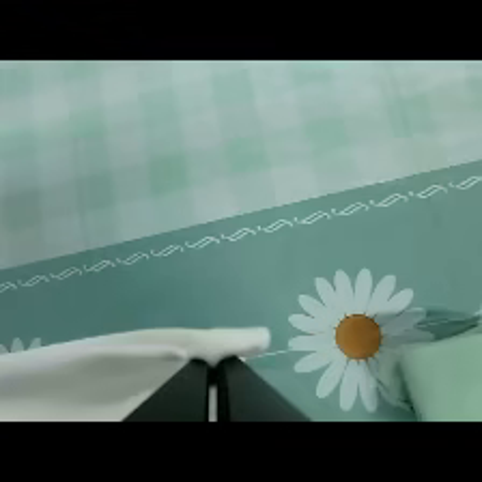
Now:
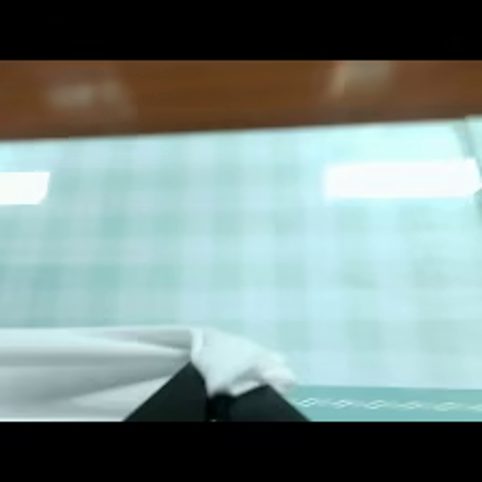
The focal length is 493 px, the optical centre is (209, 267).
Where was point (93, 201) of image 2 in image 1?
out of view
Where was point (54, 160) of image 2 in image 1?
out of view
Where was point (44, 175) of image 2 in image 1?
out of view
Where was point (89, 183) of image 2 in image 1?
out of view
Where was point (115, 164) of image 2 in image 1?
out of view
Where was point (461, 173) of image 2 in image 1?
out of view
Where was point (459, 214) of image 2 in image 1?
out of view
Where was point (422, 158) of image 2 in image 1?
out of view
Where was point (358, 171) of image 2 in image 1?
out of view
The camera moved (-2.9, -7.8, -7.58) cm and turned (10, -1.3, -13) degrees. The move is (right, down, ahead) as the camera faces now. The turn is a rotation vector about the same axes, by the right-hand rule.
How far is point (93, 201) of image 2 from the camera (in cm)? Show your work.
In image 1: out of view, so can't triangulate
Depth ≈ 67.5 cm
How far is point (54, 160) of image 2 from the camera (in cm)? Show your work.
In image 1: out of view, so can't triangulate
Depth ≈ 70.7 cm
